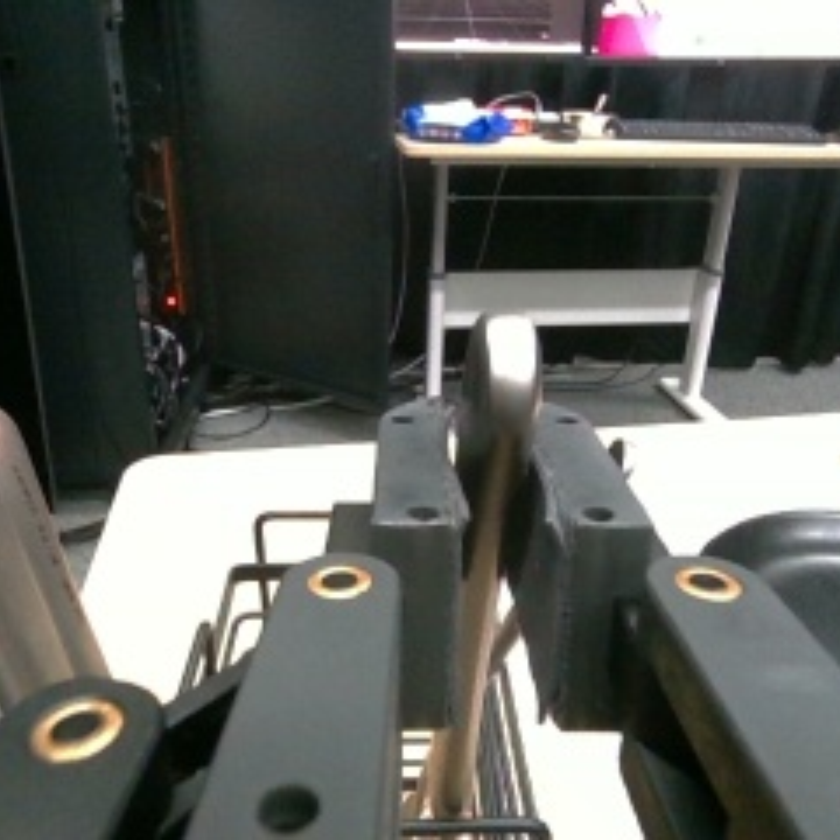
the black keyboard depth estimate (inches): 61.8
